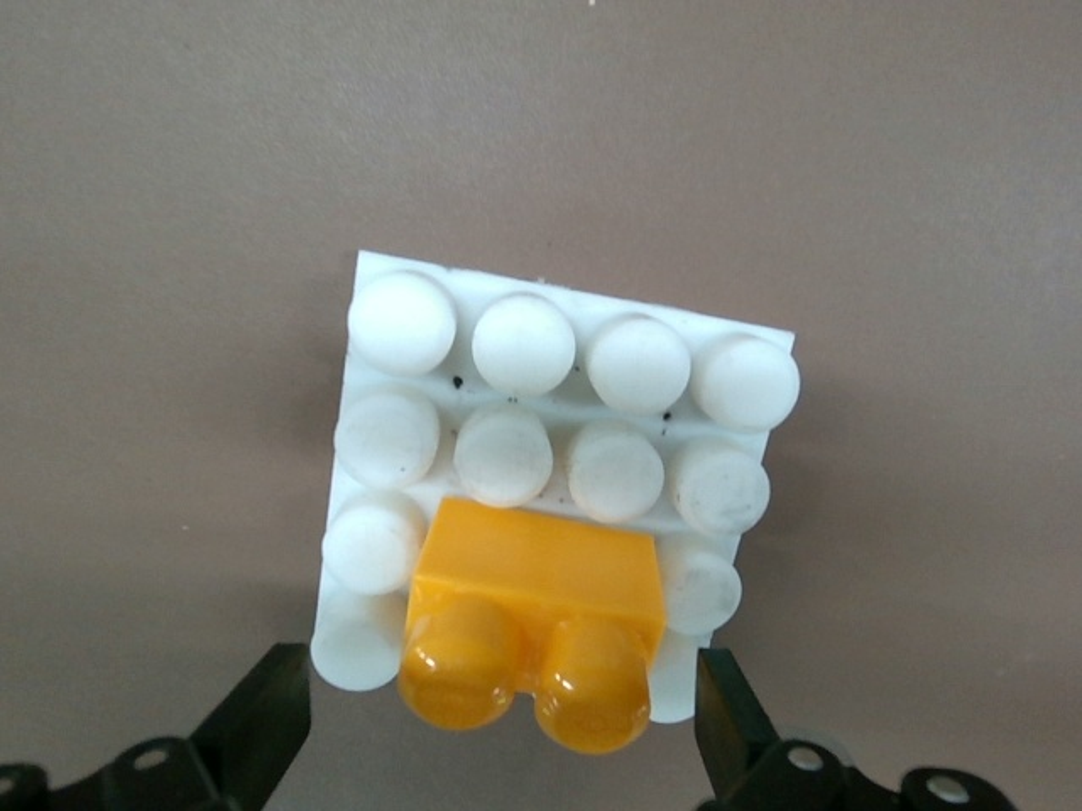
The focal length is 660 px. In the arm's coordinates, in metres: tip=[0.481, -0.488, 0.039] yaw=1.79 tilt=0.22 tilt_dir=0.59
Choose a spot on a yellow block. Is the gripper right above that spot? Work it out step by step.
Yellow block: at (535, 604)
Going straight down, the gripper lands at: (505, 660)
Gap right in the image ≈ 0.008 m
Gap up in the image ≈ 0.016 m
Image right, in the arm's axes = (cos(yaw), sin(yaw)) = (cos(1.79), sin(1.79)) = (-0.217, 0.976)
Image up, in the arm's axes = (-sin(yaw), cos(yaw)) = (-0.976, -0.217)
Move = gap right × image right + gap up × image up = 0.008 × (-0.217, 0.976) + 0.016 × (-0.976, -0.217) = (-0.017, 0.004) m
Target = tip + move = (0.481, -0.488) + (-0.017, 0.004) = (0.464, -0.484) m
Distance to move = √((-0.017)² + 0.004²) = 0.017 m
Lined up (within 0.02 m)? 0.017 < 0.02, so yes
